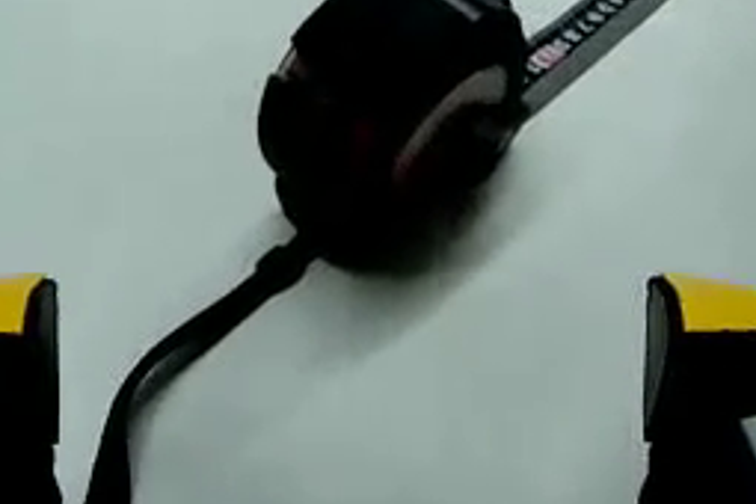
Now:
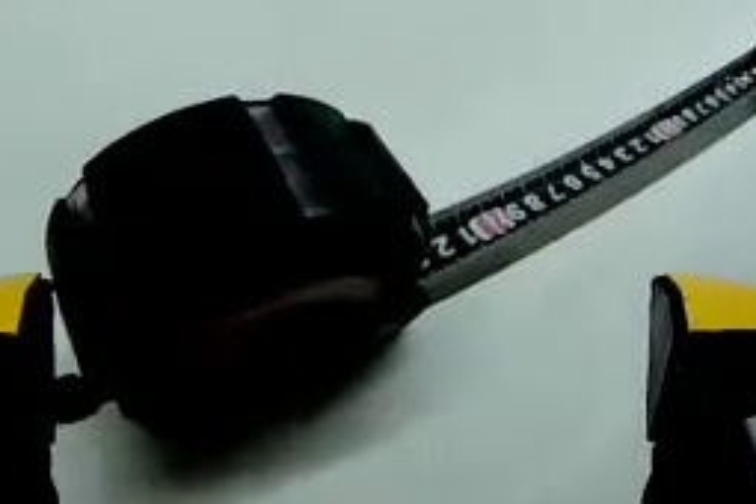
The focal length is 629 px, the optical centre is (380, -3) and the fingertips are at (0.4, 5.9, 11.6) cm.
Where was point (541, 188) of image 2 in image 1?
[574, 24]
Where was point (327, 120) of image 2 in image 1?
out of view
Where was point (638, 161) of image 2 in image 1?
out of view
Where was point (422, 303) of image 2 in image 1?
[524, 117]
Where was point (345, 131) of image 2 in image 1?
out of view
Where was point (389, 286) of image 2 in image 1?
[509, 90]
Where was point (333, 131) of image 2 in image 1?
out of view
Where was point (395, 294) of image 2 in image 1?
[511, 102]
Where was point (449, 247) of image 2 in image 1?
[528, 71]
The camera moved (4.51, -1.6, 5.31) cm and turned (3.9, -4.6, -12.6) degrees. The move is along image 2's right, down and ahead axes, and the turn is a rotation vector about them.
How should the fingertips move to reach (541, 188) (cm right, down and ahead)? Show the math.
Match in image 1: (574, 24)
Lens distortion: small
Corrected for the turn = (574, 24) rotated by (-3.9, 4.6, 12.6) degrees = (616, 117)
Shift in x = 616 - 541 = 75 px
Pixels from centre = 616 - 380 = 236 px
Depth = (focal length · move right - pixels from centre · move ahead) / shift = (629 · 4.51 - 236 · 5.31) / 75 = (2836.79 - 1253.16) / 75 = 1583.63 / 75 = 21.1 cm
Right of the camera ≈ 5.7 cm
Down from the camera ≈ 6.8 cm
Offset = (right, down, depth) - fingertips = (5.7, 6.8, 21.1) - (0.4, 5.9, 11.6) = (5.3, 0.9, 9.5) cm
Would closing now pinch that exact spot? no
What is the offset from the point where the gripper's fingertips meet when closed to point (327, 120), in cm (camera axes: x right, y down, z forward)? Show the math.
Match in image 1: out of view, so can't triangulate
Depth by eye ≈ 13.0 cm
Right of the camera = (x - centre x) · depth / focal length = (327 - 380) · 13.0 / 629 = -1.1 cm
Down from the camera = (y - centre y) · depth / focal length = (120 - (-3)) · 13.0 / 629 = 2.5 cm
Offset = (right, down, depth) - fingertips = (-1.1, 2.5, 13.0) - (0.4, 5.9, 11.6) = (-1.5, -3.4, 1.4) cm
Would closing now pinch that exact spot? no
